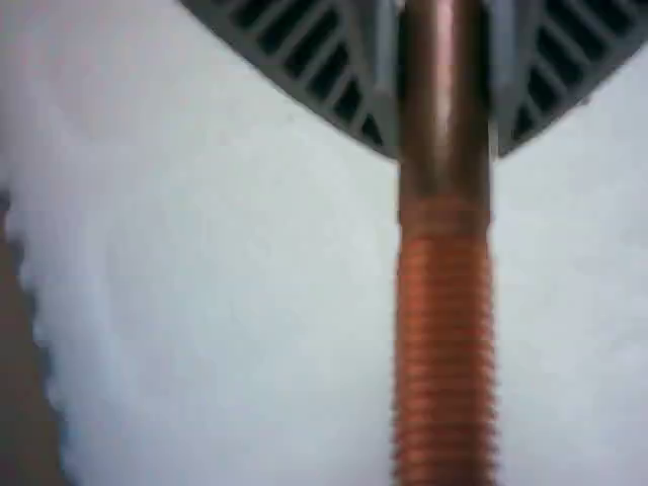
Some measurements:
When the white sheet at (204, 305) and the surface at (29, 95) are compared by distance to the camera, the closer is the surface at (29, 95).
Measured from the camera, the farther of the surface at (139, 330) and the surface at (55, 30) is the surface at (139, 330).
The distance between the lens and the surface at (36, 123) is fifteen centimetres.
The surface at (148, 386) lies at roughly twenty centimetres from the camera.
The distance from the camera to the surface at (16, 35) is fourteen centimetres.
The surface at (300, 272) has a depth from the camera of nineteen centimetres.
